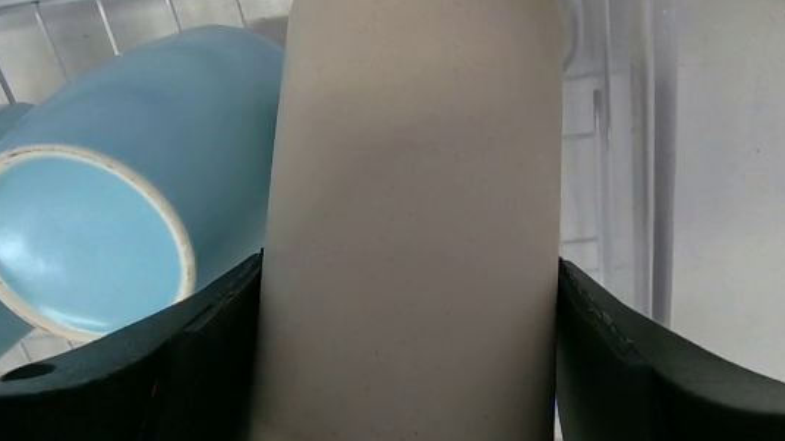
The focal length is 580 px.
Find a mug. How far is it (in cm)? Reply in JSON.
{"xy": [403, 403], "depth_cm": 10.2}
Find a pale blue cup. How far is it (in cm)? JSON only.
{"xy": [120, 198], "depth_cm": 13.5}
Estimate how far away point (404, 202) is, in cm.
11.2
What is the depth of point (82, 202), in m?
0.14
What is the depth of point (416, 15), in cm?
12.6
